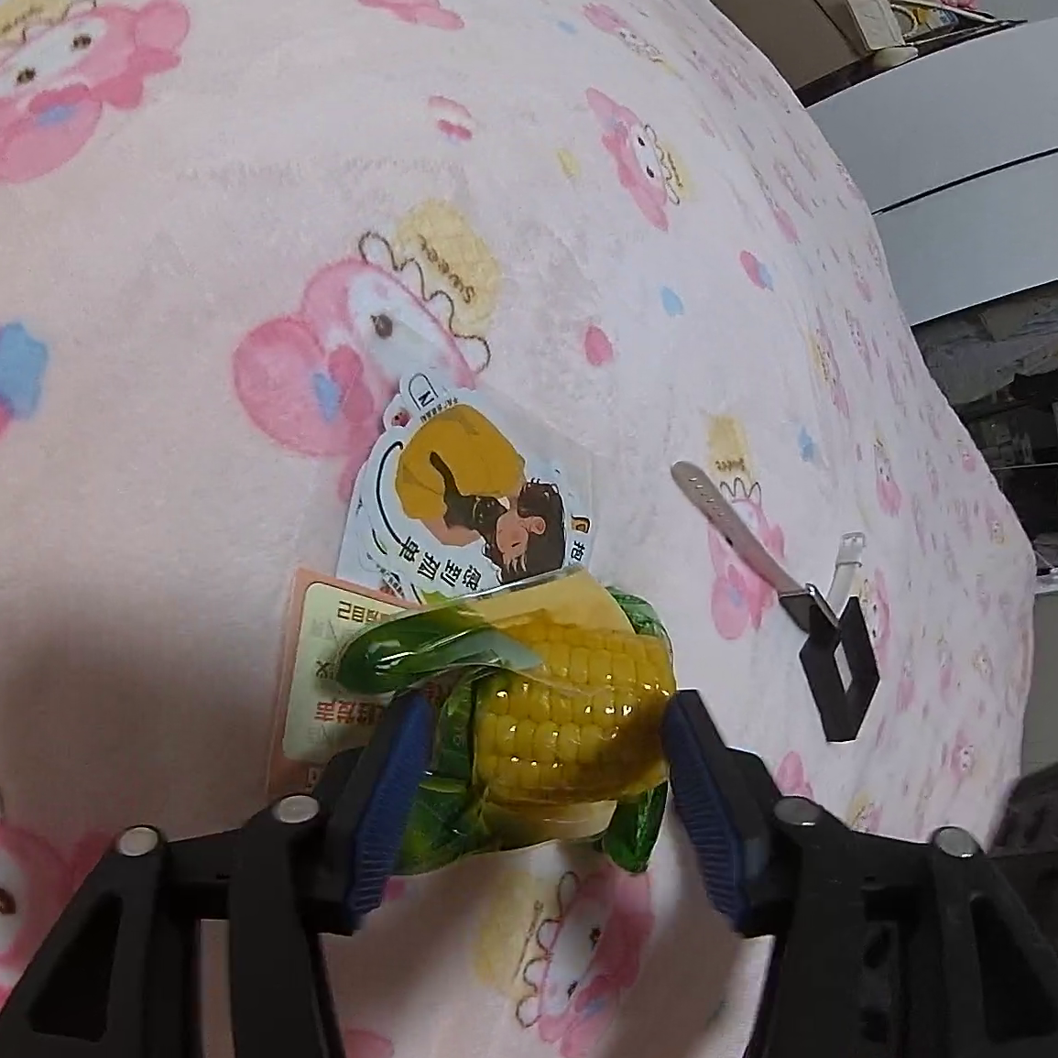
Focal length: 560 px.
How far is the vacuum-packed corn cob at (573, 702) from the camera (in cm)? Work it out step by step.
True size ≈ 4.2 cm
Opposite edges: (563, 802), (582, 627)
Size in pixels = √((582 − 563)² + (802 − 627)²) = 176 px
Distance from the camera = focal length × true size ÷ size in pixels = 560 × 4.2 ÷ 176 = 13.4 cm
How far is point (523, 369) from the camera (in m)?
0.172
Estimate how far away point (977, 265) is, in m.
1.147
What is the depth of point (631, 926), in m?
0.180
